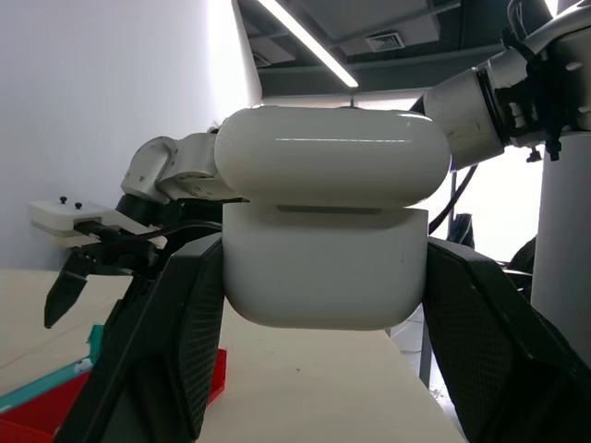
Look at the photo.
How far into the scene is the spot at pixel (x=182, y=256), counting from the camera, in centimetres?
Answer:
8.1 cm
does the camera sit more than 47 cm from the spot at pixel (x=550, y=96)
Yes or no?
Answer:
No
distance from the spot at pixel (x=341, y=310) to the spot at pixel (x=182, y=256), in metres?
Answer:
0.038 m
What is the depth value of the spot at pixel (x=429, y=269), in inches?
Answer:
3.5 in
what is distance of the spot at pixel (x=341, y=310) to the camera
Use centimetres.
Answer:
8.5 cm
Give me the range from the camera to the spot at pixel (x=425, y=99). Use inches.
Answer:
11.6 in
